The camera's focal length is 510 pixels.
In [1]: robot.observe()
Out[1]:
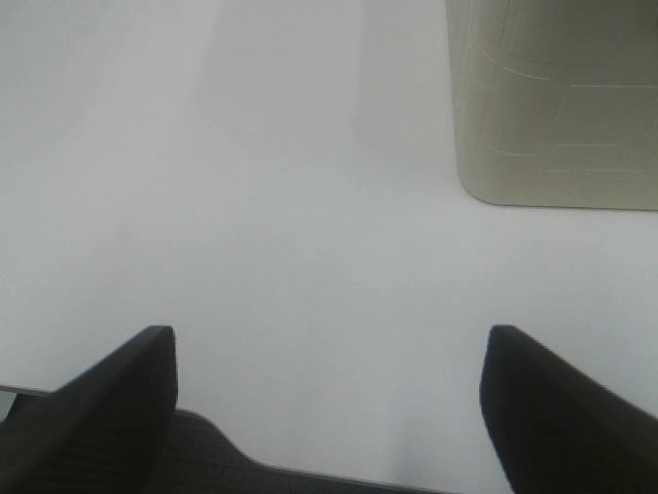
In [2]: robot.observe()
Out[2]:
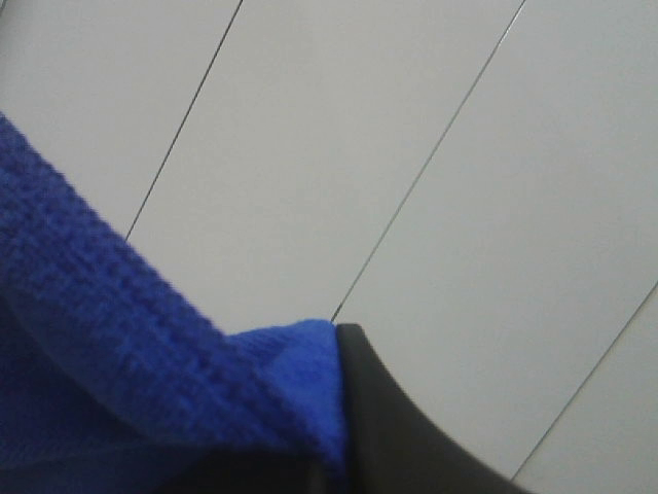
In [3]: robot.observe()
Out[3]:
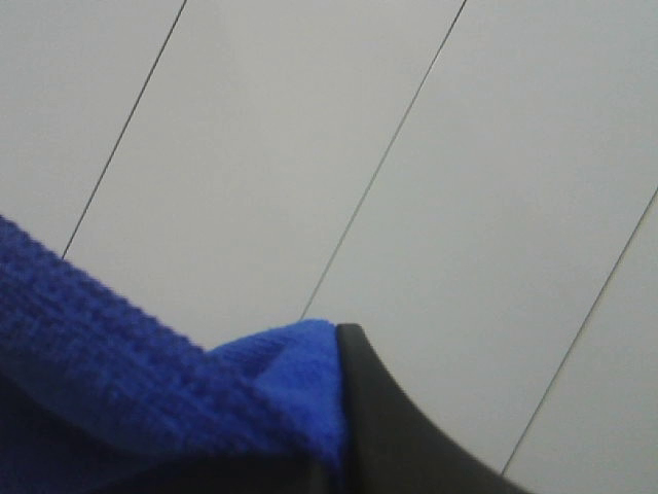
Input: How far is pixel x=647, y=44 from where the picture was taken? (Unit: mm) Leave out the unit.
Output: 625
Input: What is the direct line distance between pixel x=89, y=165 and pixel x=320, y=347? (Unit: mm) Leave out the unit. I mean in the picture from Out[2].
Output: 868
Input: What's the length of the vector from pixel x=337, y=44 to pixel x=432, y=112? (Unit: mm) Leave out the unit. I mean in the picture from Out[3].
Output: 151
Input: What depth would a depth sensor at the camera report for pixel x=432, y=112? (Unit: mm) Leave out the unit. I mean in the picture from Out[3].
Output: 661
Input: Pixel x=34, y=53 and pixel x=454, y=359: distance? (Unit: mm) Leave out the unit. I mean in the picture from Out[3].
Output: 710
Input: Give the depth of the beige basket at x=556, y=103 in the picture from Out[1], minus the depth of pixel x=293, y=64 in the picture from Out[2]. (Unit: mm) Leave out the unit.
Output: -429
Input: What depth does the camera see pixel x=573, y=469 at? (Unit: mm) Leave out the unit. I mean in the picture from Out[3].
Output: 689
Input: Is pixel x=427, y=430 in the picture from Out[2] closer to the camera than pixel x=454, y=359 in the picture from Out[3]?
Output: yes
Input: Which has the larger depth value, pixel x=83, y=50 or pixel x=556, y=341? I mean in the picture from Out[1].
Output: pixel x=83, y=50
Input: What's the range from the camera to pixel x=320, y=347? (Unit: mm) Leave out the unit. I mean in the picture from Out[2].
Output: 103
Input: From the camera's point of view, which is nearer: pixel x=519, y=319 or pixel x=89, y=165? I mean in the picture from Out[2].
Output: pixel x=519, y=319
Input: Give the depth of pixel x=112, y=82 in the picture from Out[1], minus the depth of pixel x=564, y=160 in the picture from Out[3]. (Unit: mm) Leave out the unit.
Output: -153
